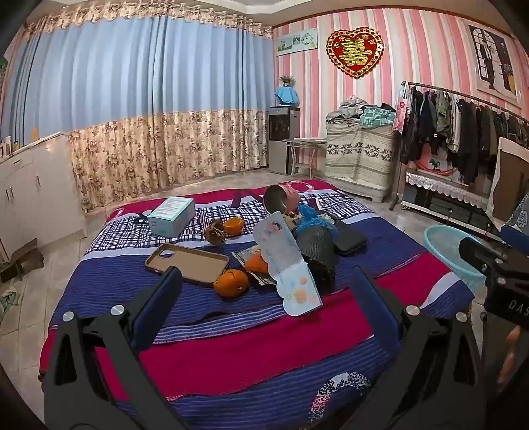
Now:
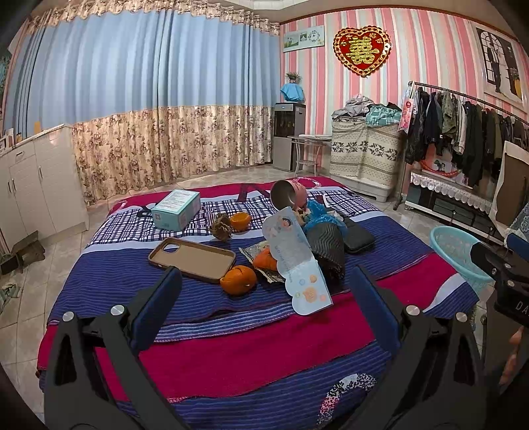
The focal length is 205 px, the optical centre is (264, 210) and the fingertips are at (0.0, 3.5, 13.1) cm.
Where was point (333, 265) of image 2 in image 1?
[323, 267]
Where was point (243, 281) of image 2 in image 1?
[236, 284]
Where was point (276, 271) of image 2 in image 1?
[267, 273]
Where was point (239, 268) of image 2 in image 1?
[232, 271]
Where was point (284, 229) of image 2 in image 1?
[274, 233]
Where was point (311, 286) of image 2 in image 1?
[301, 288]
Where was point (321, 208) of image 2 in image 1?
[312, 212]
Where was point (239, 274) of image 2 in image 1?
[232, 278]
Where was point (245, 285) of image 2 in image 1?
[237, 288]
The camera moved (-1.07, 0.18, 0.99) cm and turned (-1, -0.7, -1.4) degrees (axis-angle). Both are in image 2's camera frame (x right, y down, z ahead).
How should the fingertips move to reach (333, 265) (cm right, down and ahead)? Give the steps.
Same point in image 1: (323, 267)
Lens distortion: small
Without the rotation = (323, 267) rotated by (1, 0.7, 1.4) degrees = (324, 265)
Parallax in x = 324 - 333 = -9 px, too small to triangulate
Depth ≈ 26.6 cm
Right of the camera ≈ 9.6 cm
Down from the camera ≈ 7.6 cm
Offset = (right, down, depth) - fingertips = (9.6, 7.6, 26.6) - (0.0, 3.5, 13.1) = (9.6, 4.1, 13.5) cm
Would the fingertips close on that exact spot? no
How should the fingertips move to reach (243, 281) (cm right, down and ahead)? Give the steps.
Same point in image 1: (236, 284)
Lens distortion: small
Without the rotation = (236, 284) rotated by (1, 0.7, 1.4) degrees = (237, 279)
Parallax in x = 237 - 243 = -6 px, too small to triangulate
Depth ≈ 26.0 cm
Right of the camera ≈ -2.8 cm
Down from the camera ≈ 9.4 cm
Offset = (right, down, depth) - fingertips = (-2.8, 9.4, 26.0) - (0.0, 3.5, 13.1) = (-2.8, 5.9, 12.9) cm
Would the fingertips close on that exact spot? no
